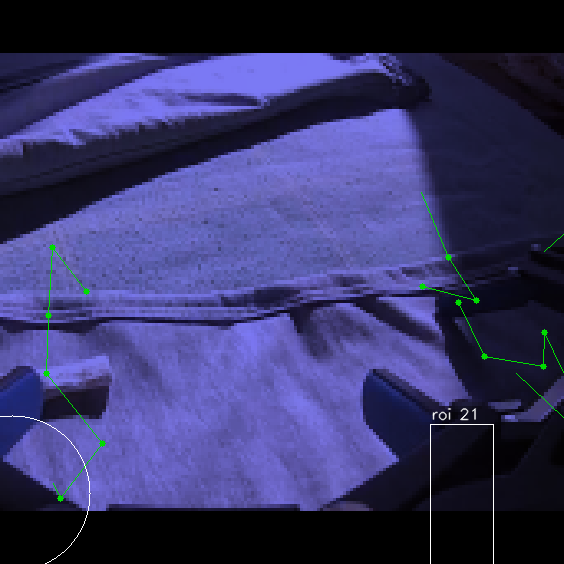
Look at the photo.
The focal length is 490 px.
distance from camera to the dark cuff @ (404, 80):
52.7 centimeters
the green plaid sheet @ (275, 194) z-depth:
32.1 centimeters
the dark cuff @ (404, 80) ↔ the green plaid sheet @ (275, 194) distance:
30.8 centimeters
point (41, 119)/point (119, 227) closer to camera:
point (119, 227)
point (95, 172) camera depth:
29.4 centimeters
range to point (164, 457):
17.9 centimeters
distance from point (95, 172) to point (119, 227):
5.7 centimeters
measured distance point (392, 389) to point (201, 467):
9.2 centimeters
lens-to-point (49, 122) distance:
32.9 centimeters
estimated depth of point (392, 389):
12.4 centimeters
